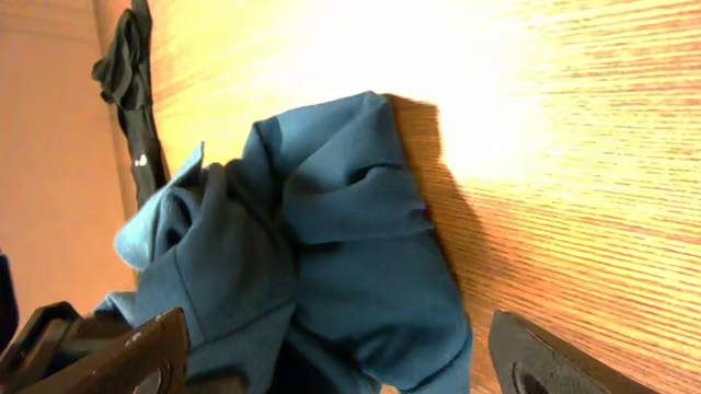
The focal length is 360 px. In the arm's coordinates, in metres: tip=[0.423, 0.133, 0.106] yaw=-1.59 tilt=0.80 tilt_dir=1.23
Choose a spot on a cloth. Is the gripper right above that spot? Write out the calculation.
Cloth: pixel (280, 242)
Going straight down, the gripper lands at: (514, 232)
Offset right in the image ~ -0.121 m
Offset up in the image ~ -0.020 m
Image right, in the arm's axes = (cos(yaw), sin(yaw)) = (cos(-1.59), sin(-1.59)) = (-0.019, -1.000)
Image up, in the arm's axes = (-sin(yaw), cos(yaw)) = (1.000, -0.019)
Move = offset right * image right + offset up * image up = -0.121 * (-0.019, -1.000) + (-0.020) * (1.000, -0.019) = (-0.018, 0.121) m
Goal = tip + move = (0.423, 0.133) + (-0.018, 0.121) = (0.405, 0.254) m
Length of the move = sqrt((-0.018)**2 + 0.121**2) = 0.122 m
Lined up (within 0.02 m)? 0.122 >= 0.02, so no
